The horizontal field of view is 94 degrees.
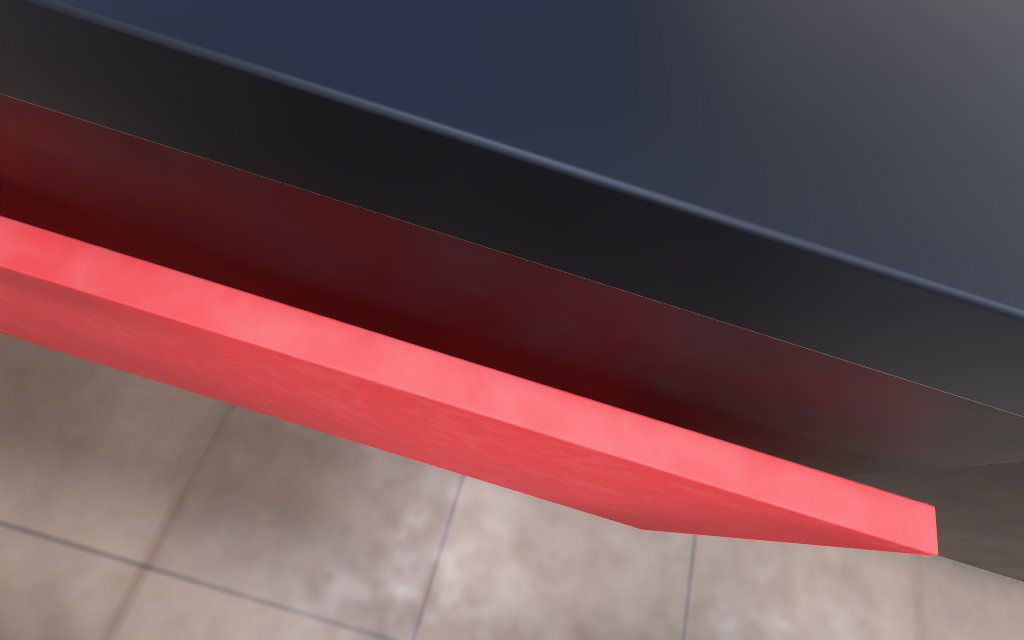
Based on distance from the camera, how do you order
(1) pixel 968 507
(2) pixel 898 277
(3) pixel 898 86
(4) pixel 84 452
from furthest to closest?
1. (4) pixel 84 452
2. (1) pixel 968 507
3. (3) pixel 898 86
4. (2) pixel 898 277

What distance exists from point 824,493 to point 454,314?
0.256 metres

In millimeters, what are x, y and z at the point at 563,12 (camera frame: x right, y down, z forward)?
(12, -72, 113)

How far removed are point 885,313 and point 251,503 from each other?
2.765 ft

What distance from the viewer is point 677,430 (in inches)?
11.74

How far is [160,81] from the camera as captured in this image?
4.17 inches

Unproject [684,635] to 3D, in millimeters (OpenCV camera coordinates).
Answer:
(269, 492, 751)

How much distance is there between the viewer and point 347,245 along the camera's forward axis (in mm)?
269

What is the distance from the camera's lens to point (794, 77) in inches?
4.55

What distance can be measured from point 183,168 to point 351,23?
19.0 centimetres

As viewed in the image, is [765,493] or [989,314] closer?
[989,314]

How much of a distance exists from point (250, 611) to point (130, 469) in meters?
0.284

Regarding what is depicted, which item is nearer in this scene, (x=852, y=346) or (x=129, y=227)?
(x=852, y=346)

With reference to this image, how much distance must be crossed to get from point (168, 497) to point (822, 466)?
854mm

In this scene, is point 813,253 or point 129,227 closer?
point 813,253

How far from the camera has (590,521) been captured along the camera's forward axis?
79.4cm

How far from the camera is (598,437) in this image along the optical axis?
290 mm

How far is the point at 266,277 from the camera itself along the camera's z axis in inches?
13.90

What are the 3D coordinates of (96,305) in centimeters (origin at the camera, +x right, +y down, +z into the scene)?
(-26.5, -0.9, 30.7)

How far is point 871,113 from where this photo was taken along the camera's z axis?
4.51 inches

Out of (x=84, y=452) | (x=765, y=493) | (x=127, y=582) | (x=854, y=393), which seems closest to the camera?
(x=854, y=393)

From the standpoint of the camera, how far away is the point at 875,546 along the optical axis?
12.56 inches

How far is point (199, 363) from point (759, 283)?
0.451 m
